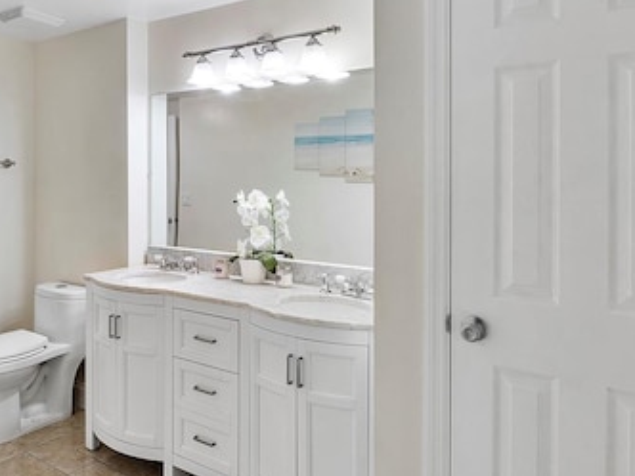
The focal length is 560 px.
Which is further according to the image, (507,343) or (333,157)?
(333,157)

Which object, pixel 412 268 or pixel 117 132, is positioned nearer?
pixel 412 268

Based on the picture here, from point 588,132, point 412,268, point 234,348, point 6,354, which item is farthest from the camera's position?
point 6,354

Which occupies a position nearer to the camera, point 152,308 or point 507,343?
point 507,343

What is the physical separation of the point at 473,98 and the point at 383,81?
0.92 feet

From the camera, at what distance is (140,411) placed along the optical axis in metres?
2.49

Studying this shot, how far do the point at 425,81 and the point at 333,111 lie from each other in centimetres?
92

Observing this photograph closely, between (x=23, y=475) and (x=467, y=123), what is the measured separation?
2.43m

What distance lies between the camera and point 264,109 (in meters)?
2.74

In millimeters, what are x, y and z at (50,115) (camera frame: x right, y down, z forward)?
(-1700, -779, 3355)

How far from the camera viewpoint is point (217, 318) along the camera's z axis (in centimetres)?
224

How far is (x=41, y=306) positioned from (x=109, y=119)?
3.79ft

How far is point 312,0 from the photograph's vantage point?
2496mm

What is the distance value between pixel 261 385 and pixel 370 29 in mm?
1502

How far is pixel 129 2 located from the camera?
267cm

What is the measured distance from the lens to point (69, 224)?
10.9ft

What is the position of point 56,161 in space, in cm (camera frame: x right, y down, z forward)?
(-165, -48, 334)

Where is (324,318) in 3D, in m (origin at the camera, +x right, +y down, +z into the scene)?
(0.02, 0.29, 2.11)

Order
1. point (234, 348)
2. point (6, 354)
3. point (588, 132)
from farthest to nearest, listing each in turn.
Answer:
point (6, 354), point (234, 348), point (588, 132)

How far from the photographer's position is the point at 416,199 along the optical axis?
171cm

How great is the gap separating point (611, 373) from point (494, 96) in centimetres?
76

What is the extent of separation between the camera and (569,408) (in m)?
1.55

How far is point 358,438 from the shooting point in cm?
195
